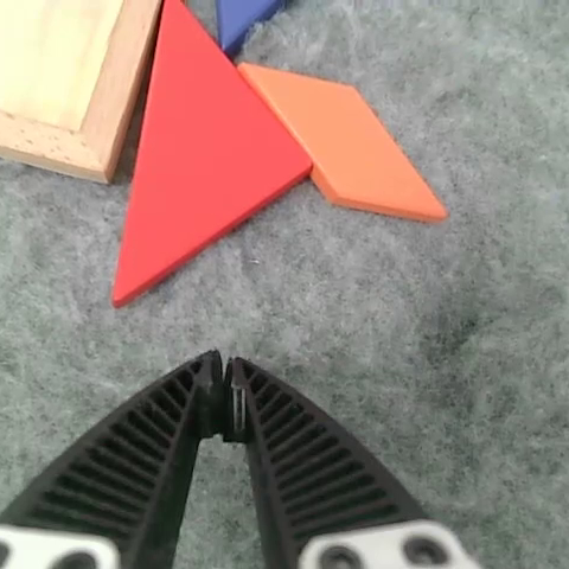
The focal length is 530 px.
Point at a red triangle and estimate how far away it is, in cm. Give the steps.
Pixel: (218, 157)
Edge pixels: (138, 151), (299, 180)
Size in pixels = sqrt((299 - 138)^2 + (180 - 151)^2) = 164 px
Actual size ≈ 4.6 cm
Distance = focal length * actual size / size in pixels = 530 * 4.6 / 164 = 14.9 cm
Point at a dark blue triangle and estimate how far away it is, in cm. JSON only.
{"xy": [231, 18], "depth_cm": 16.0}
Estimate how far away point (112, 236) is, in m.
0.150
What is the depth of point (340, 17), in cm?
16.8
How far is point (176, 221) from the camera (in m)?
0.143
